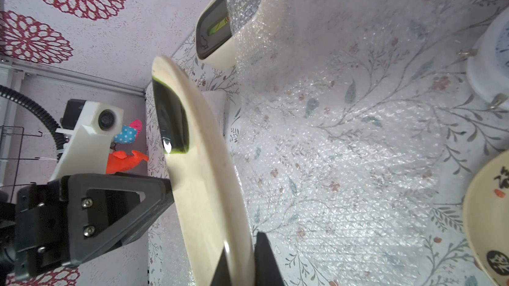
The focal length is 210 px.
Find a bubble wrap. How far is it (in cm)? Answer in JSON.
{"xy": [340, 145], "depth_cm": 29.0}
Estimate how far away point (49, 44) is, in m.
0.619
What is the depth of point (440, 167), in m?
0.218
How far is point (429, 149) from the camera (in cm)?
22.5
